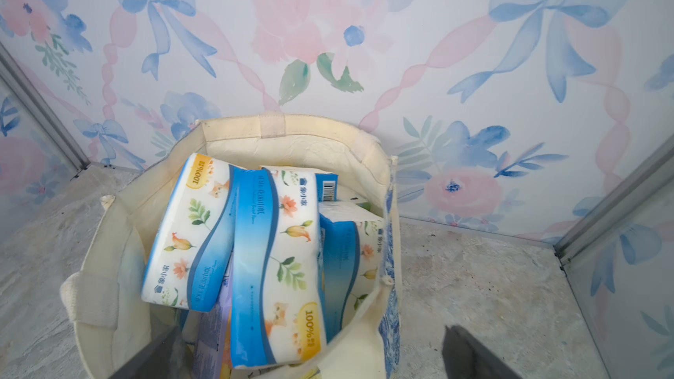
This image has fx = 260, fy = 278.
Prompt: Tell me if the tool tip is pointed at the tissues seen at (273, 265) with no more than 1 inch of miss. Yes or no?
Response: no

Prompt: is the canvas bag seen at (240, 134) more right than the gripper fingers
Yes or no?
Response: no

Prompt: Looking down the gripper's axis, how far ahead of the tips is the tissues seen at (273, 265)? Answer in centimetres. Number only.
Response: 9.2

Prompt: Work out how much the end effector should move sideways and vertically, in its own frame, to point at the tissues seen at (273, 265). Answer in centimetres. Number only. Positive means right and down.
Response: (-3.6, 4.8)

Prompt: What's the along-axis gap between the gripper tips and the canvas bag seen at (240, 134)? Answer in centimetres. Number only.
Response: 29.6

